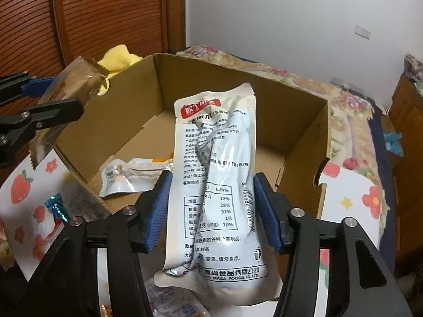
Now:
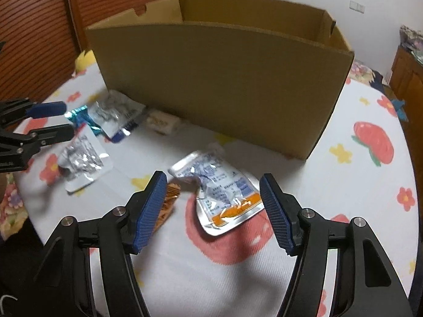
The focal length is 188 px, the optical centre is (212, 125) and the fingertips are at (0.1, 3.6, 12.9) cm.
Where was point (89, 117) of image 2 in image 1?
[64, 208]
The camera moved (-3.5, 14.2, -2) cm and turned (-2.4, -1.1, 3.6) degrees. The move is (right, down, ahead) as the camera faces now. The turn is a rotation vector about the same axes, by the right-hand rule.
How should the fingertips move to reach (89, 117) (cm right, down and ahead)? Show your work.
Match in image 1: (64, 208)
Lens distortion: too large to triangulate
Depth by eye ≈ 22.7 cm
Right of the camera ≈ -17.6 cm
Down from the camera ≈ -1.3 cm
Offset = (right, down, depth) - fingertips = (-17.6, -1.3, 22.7) - (0.1, 3.6, 12.9) = (-17.7, -4.9, 9.8) cm
Between the fingers? no
